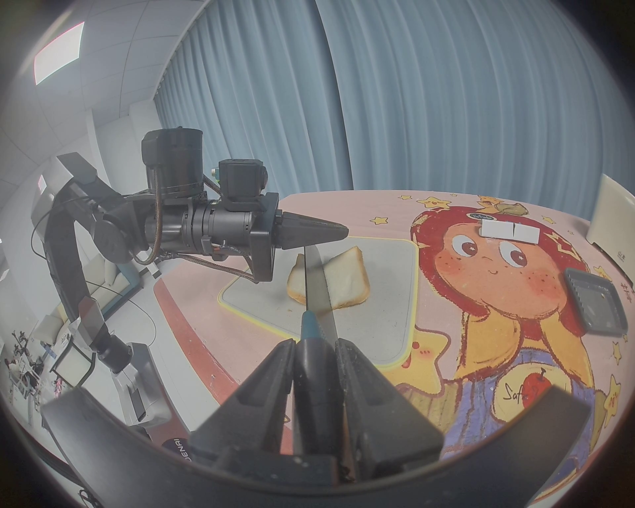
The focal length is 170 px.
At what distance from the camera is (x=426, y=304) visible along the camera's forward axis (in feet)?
0.51

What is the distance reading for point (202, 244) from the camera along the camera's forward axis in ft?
0.44

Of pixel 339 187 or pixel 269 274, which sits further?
pixel 339 187

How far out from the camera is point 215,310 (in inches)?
8.32

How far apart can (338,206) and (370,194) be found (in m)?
0.12

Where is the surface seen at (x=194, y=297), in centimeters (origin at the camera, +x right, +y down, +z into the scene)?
(-20.4, 7.2, 24.5)

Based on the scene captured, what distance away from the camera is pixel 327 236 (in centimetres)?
17.5

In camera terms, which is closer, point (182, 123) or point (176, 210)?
point (176, 210)

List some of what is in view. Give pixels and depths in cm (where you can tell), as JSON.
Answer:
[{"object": "grey board", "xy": [391, 291], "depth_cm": 17.7}, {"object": "knife", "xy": [319, 285]}]

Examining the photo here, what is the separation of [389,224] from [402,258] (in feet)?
0.36

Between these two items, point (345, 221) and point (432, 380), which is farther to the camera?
point (345, 221)

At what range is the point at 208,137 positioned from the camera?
4.722 ft

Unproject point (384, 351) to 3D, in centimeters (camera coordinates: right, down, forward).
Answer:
(5.6, 8.1, 12.7)

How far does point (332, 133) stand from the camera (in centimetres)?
86.7

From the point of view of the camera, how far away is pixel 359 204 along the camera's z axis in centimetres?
42.8

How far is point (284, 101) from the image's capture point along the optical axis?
2.920 ft

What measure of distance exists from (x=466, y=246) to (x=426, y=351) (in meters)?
0.18

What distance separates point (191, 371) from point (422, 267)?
0.971 ft
